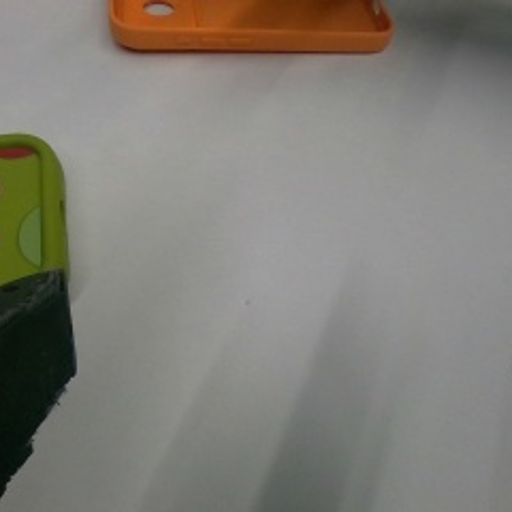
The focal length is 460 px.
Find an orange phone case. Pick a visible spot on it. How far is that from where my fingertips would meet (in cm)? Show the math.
Where the fingertips would meet: at (298, 282), depth ≈ 11.2 cm
Orange phone case: at (216, 26), depth ≈ 25.2 cm
Forward = object depth − fingertip depth = 25.2 − 11.2 = 14.0 cm
Right of the fingertips ≈ -3.1 cm
Down from the fingertips ≈ -13.2 cm
Total distance = √(forward² + right² + down²) = √(14.0² + (-3.1)² + (-13.2)²) = 19.5 cm
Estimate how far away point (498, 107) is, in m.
0.24
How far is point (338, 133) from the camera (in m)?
0.21
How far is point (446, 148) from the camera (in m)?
0.22
